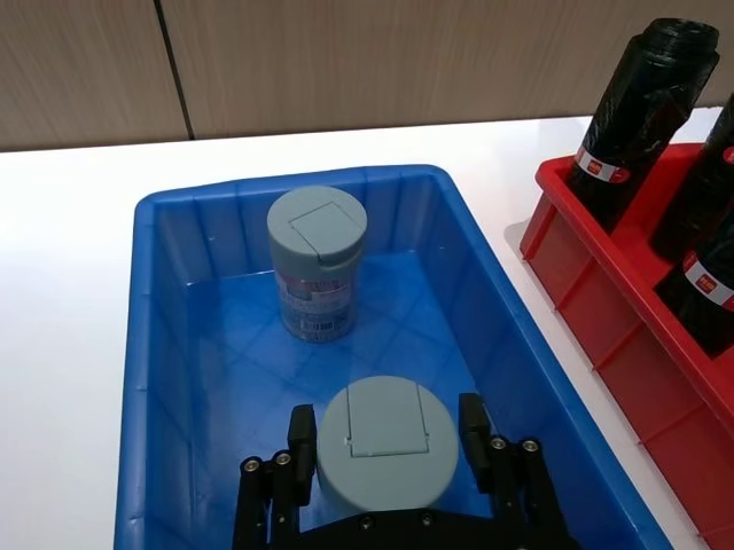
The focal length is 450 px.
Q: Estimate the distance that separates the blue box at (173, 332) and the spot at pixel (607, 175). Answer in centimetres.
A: 24.8
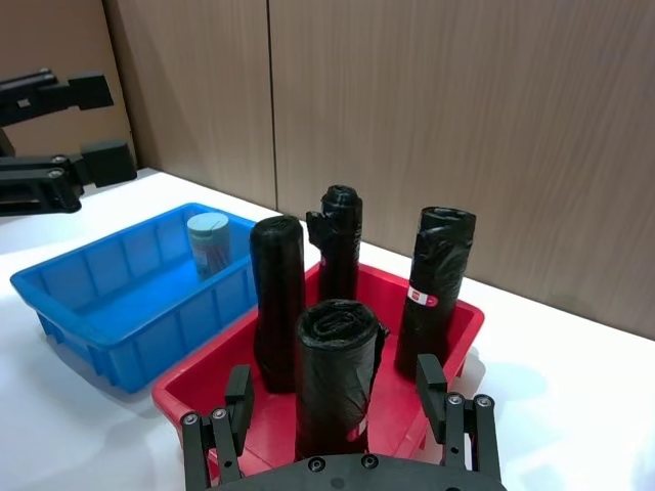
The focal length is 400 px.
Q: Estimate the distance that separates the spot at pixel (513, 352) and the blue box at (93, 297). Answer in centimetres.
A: 47.8
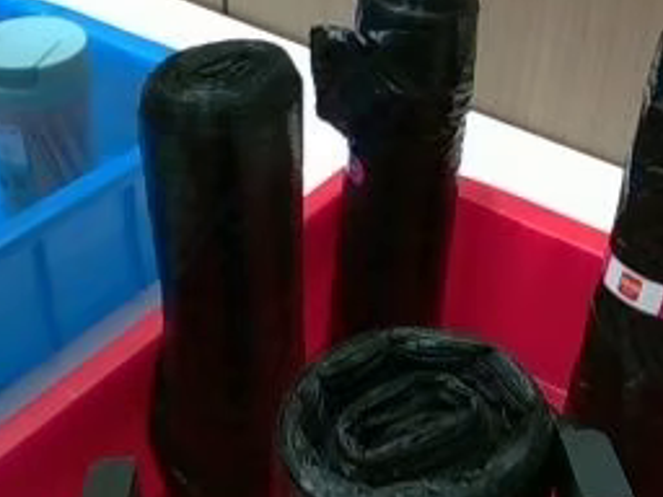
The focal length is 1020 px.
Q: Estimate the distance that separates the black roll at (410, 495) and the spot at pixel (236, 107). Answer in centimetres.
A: 11.7
